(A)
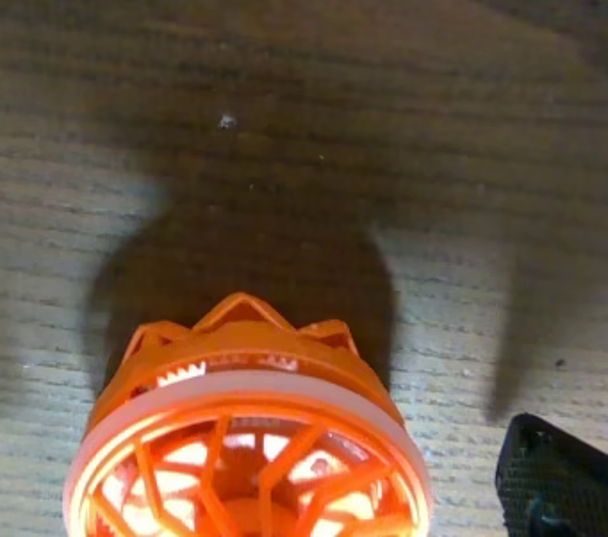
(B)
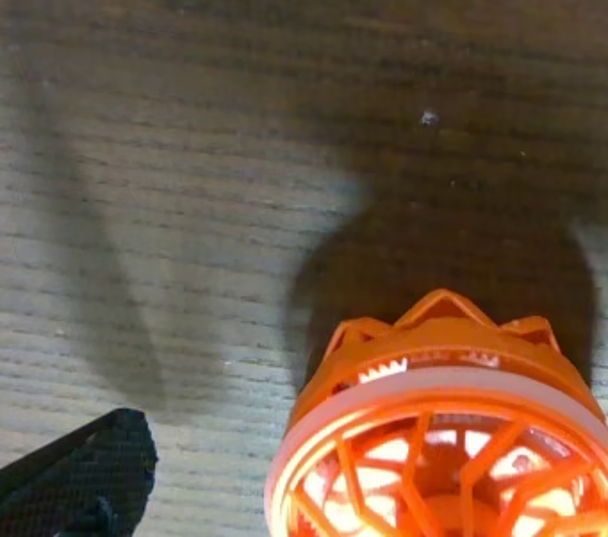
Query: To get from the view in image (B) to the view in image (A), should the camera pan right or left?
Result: right
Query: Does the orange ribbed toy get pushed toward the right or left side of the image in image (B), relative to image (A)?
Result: right
